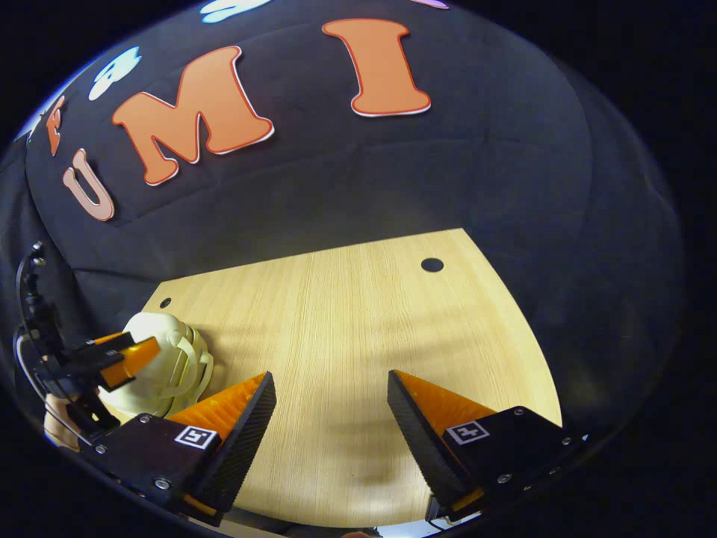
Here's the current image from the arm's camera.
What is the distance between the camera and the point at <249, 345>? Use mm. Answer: It's about 461 mm away.
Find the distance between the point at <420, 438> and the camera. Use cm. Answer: Somewhere near 8.2 cm.
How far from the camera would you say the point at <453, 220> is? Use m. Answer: Around 0.613 m.
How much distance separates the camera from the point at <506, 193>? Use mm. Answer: Close to 527 mm.
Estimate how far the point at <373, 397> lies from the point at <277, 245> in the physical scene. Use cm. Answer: Looks like 50.4 cm.
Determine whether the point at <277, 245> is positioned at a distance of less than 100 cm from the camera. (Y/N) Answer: Y
